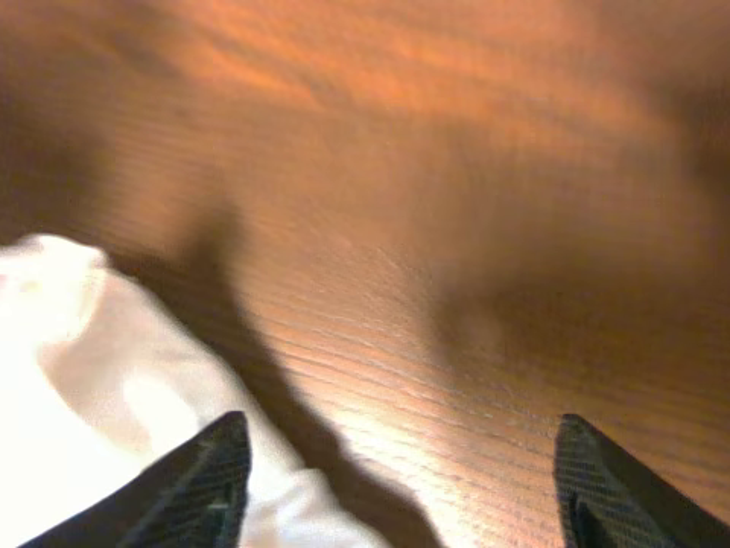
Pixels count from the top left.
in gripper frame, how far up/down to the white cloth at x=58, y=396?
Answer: Down 3.3 centimeters
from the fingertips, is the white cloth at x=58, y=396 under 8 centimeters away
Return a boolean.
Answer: False
